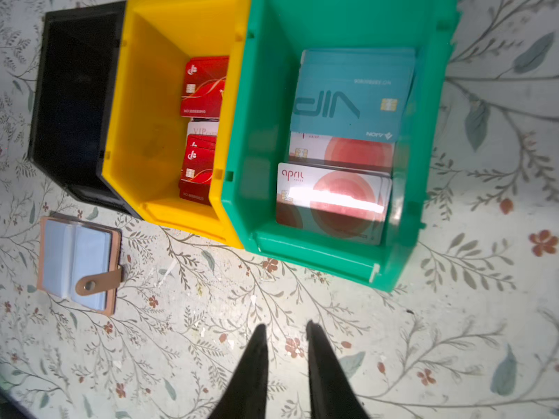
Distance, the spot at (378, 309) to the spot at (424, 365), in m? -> 0.051 meters
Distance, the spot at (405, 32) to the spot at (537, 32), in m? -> 0.097 meters
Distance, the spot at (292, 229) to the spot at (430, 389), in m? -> 0.161 meters
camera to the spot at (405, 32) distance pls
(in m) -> 0.157 meters
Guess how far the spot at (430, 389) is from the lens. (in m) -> 0.183 meters
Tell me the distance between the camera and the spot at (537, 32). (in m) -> 0.157 meters
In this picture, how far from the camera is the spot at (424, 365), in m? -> 0.184 meters
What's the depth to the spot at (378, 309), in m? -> 0.198 meters
